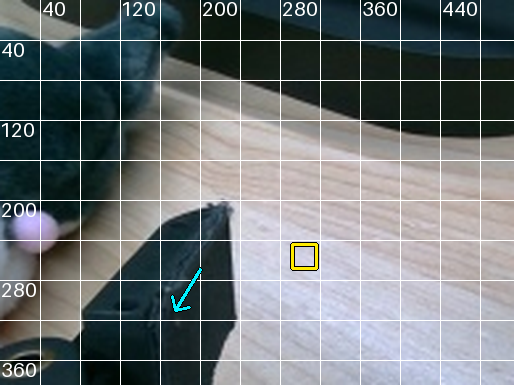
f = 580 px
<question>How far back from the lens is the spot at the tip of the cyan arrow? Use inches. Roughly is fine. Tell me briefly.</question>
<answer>The depth is 3 inches.</answer>
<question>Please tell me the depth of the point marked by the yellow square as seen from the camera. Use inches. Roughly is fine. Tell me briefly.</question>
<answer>Roughly 6 inches from the viewpoint.</answer>
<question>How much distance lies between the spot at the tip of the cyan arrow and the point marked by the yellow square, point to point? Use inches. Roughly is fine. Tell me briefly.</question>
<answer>About 3 inches.</answer>
